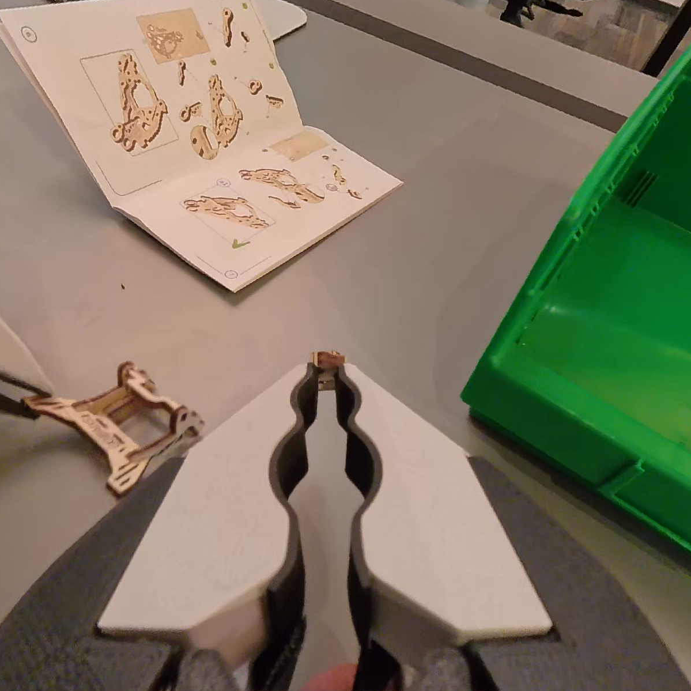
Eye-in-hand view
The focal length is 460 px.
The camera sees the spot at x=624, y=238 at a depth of 34.4 cm.
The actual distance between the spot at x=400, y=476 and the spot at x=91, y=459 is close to 13.6 cm.
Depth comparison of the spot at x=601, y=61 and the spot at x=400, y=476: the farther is the spot at x=601, y=61.
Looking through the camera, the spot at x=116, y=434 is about 16.7 cm away.
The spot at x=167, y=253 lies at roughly 25.1 cm from the camera.
